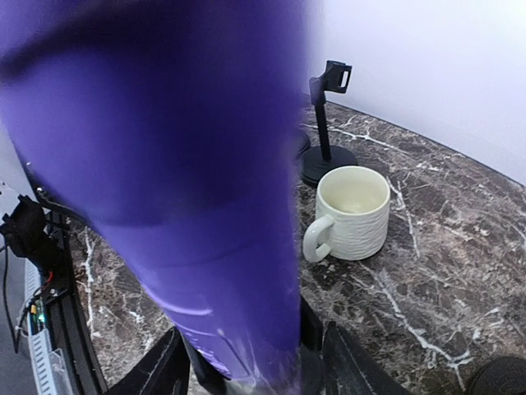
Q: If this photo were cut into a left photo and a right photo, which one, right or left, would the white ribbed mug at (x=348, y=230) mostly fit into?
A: Right
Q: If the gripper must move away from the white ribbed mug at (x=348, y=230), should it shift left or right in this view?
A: Left
